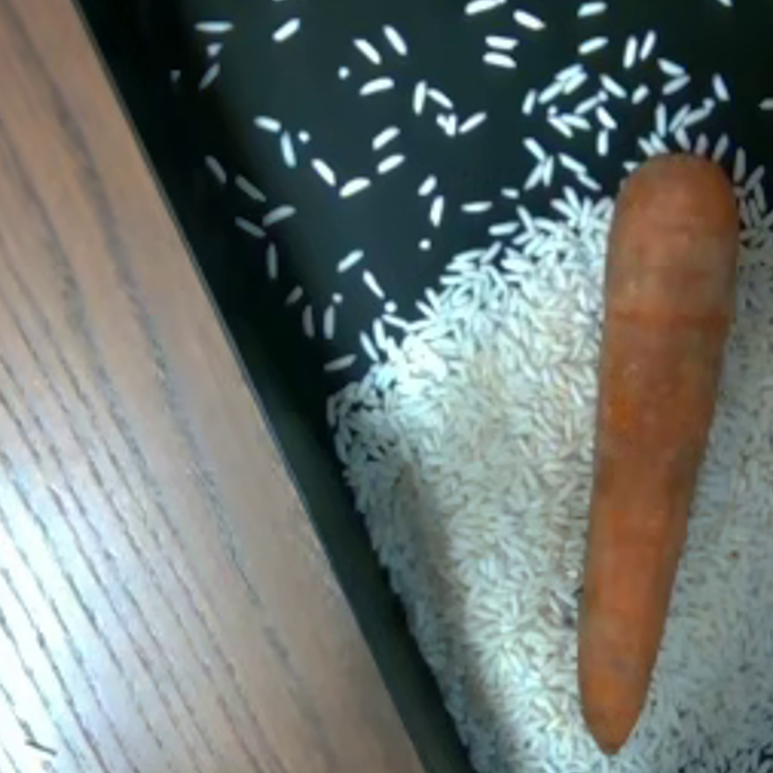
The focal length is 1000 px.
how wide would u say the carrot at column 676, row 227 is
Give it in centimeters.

Approximately 2.2 cm.

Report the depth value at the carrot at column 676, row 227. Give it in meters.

Approximately 0.201 m.

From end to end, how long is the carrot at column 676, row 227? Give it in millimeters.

Approximately 121 mm.

